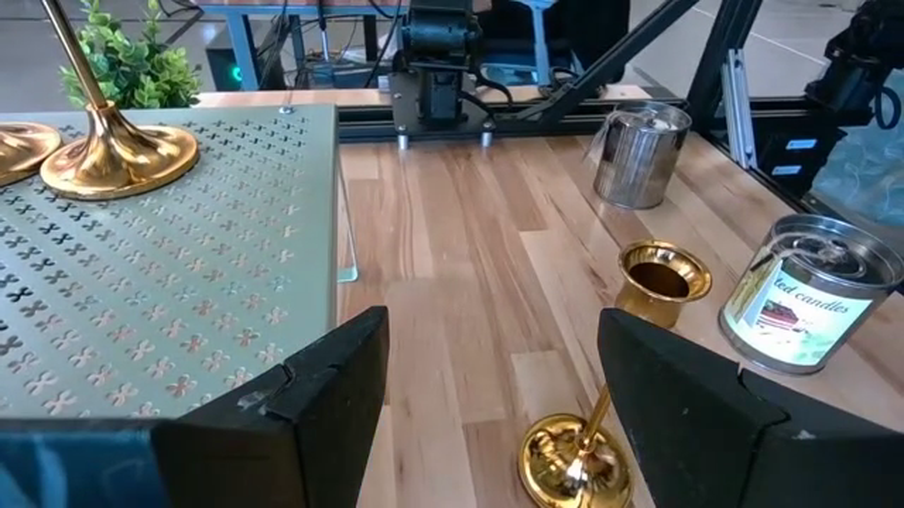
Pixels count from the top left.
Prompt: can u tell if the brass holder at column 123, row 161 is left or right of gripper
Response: left

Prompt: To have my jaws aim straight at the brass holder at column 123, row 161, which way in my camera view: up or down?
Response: up

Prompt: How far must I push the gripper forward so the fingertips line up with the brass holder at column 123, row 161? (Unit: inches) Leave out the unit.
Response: 4.6

